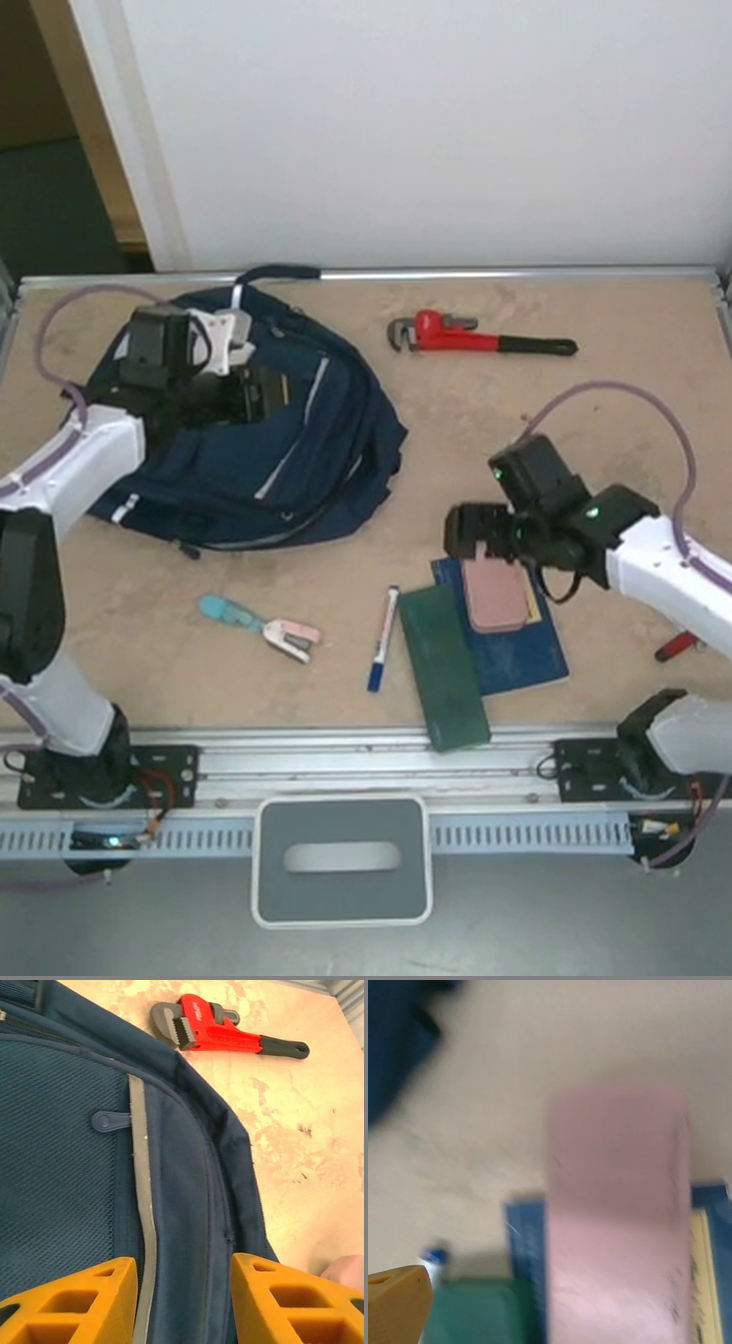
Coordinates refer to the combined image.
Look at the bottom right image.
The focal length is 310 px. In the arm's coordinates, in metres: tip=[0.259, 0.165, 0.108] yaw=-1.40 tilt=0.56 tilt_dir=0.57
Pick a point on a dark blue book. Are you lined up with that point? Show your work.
Dark blue book: at (719, 1274)
Where the gripper would land: (623, 1247)
Error right in the picture: about 0.048 m
Error up in the picture: about -0.015 m
Picture right, in the arm's axes = (cos(yaw), sin(yaw)) = (cos(-1.40), sin(-1.40)) = (0.170, -0.985)
Picture up, in the arm's axes = (-sin(yaw), cos(yaw)) = (0.985, 0.170)
Move = error right * picture right + error up * picture up = 0.048 * (0.170, -0.985) + (-0.015) * (0.985, 0.170) = (-0.007, -0.050) m
Goal = tip + move = (0.259, 0.165) + (-0.007, -0.050) = (0.252, 0.115) m
Distance to move = sqrt((-0.007)^2 + (-0.050)^2) = 0.050 m
Lined up (within 0.02 m)? 0.050 >= 0.02, so no
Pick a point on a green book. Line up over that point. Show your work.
Green book: at (477, 1322)
Where the gripper would land: (623, 1247)
Error right in the picture: about -0.085 m
Error up in the picture: about -0.047 m
Picture right, in the arm's axes = (cos(yaw), sin(yaw)) = (cos(-1.40), sin(-1.40)) = (0.170, -0.985)
Picture up, in the arm's axes = (-sin(yaw), cos(yaw)) = (0.985, 0.170)
Move = error right * picture right + error up * picture up = -0.085 * (0.170, -0.985) + (-0.047) * (0.985, 0.170) = (-0.061, 0.076) m
Goal = tip + move = (0.259, 0.165) + (-0.061, 0.076) = (0.198, 0.241) m
Distance to move = sqrt((-0.061)^2 + 0.076^2) = 0.097 m
Lined up before moving (within 0.02 m)? 0.097 >= 0.02, so no
